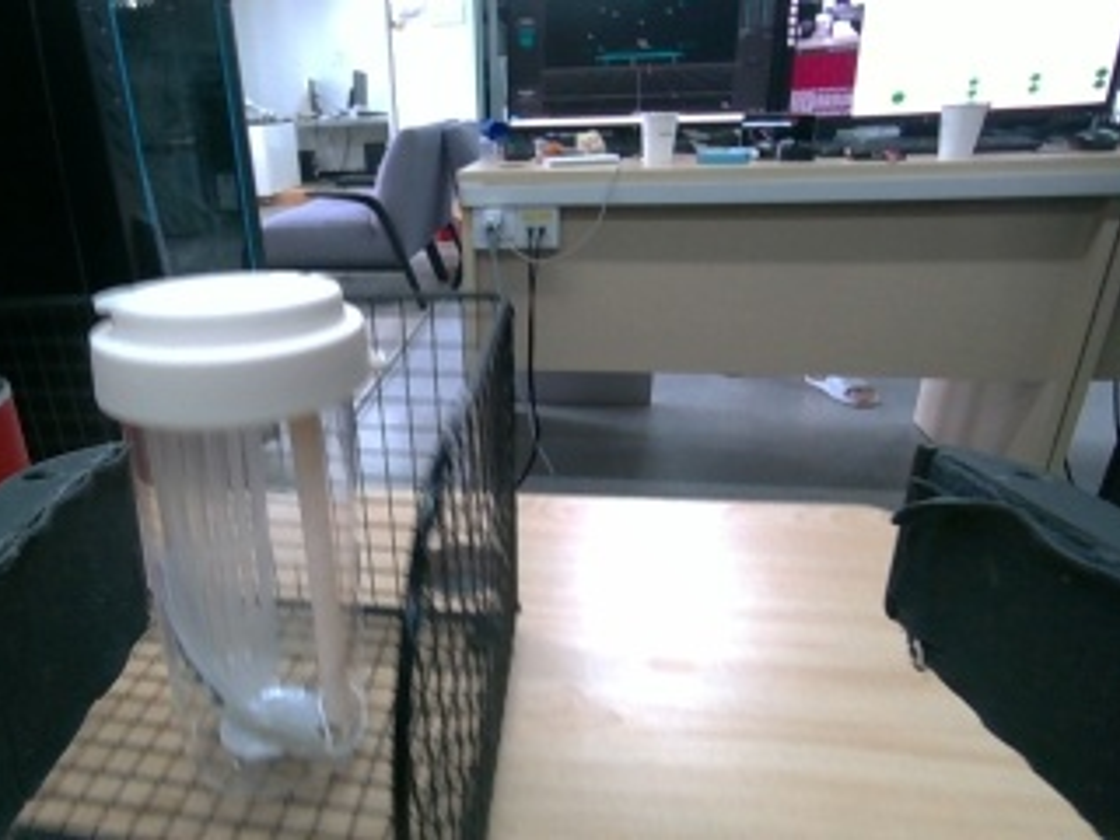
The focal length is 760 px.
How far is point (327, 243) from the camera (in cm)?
318.0
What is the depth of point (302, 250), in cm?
320.6
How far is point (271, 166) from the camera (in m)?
4.658
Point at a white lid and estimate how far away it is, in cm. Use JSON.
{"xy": [225, 351], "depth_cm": 21.4}
